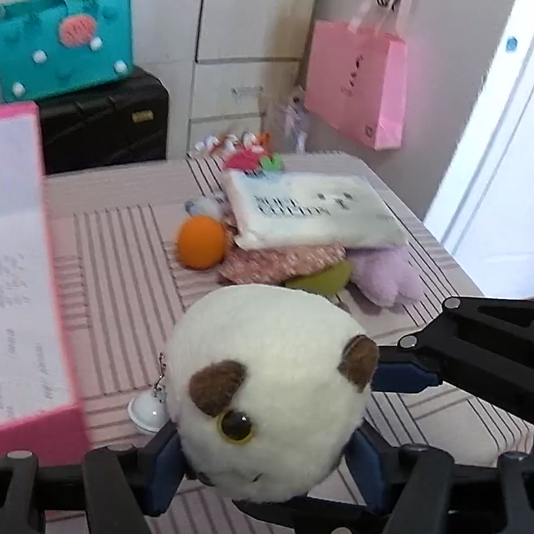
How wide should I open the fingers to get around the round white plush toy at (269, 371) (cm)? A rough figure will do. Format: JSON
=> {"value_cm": 6}
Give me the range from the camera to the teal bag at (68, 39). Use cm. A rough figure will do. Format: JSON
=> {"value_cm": 72}
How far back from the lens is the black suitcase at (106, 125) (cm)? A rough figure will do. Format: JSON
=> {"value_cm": 88}
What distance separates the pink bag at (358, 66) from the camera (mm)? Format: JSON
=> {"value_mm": 933}
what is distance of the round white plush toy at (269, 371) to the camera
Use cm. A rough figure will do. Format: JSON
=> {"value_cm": 12}
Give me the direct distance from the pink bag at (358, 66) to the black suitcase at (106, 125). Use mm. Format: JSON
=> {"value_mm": 585}
